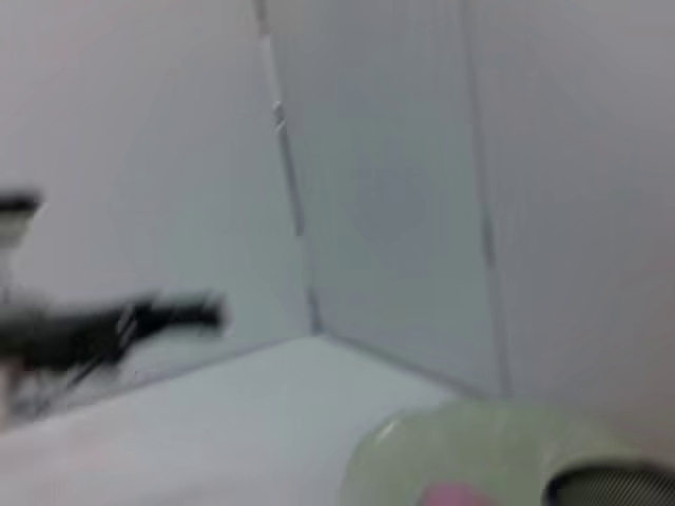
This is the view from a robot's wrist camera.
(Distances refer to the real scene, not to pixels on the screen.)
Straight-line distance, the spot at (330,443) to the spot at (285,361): 261 millimeters.
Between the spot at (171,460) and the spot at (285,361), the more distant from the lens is the spot at (285,361).
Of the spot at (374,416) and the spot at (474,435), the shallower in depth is the spot at (474,435).
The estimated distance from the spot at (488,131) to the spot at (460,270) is 162 millimeters.
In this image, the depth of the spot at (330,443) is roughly 643 millimeters.
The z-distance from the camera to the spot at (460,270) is 712 millimeters.
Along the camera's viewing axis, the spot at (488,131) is 630 millimeters out.
